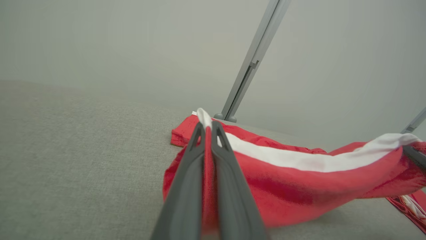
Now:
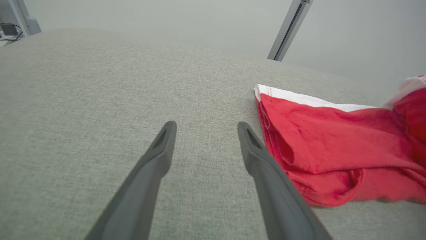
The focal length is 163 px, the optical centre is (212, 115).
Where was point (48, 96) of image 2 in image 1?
out of view
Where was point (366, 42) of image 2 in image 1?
[302, 100]
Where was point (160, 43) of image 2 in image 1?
[107, 109]
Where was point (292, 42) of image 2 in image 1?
[243, 98]
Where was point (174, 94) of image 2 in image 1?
[112, 188]
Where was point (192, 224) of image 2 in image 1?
out of view
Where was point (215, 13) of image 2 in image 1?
[173, 69]
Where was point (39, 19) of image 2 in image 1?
out of view
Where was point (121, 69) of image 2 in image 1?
[49, 154]
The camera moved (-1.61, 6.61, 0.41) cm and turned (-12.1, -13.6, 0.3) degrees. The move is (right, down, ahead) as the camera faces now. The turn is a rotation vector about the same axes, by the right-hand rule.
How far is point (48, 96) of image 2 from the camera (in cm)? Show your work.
In image 1: out of view, so can't triangulate
Depth by eye ≈ 16.8 cm
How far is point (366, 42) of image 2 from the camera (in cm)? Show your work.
In image 1: (302, 100)
Lens distortion: too large to triangulate
Depth by eye ≈ 59.9 cm
